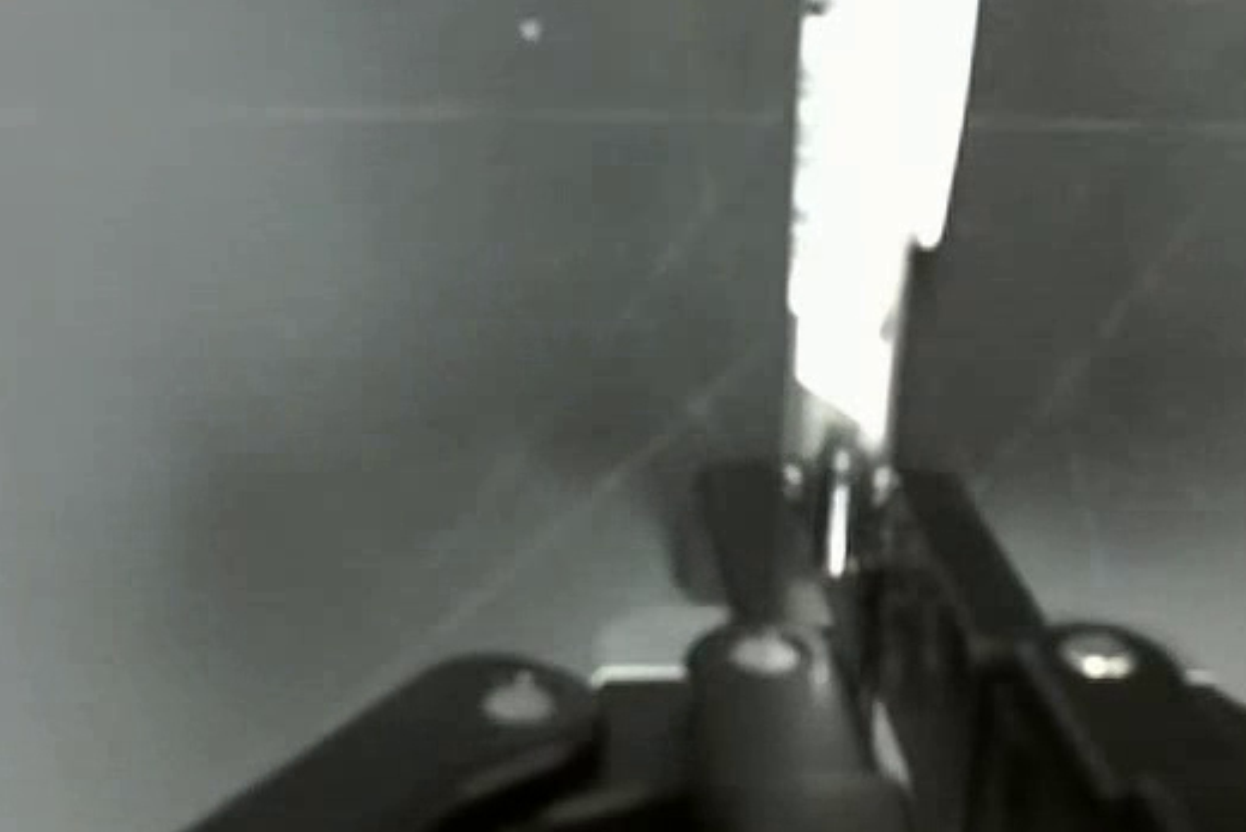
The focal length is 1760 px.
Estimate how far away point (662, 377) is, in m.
0.18
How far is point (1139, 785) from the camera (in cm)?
10.5
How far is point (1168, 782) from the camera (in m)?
0.10
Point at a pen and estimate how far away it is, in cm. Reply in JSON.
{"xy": [873, 17], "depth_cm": 15.0}
